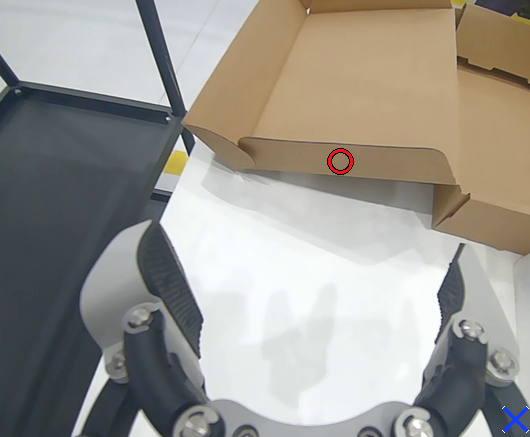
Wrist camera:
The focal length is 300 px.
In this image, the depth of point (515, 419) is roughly 6.5 cm.
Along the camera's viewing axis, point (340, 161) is 25.0 cm out.
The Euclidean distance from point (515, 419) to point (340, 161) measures 21.0 cm.
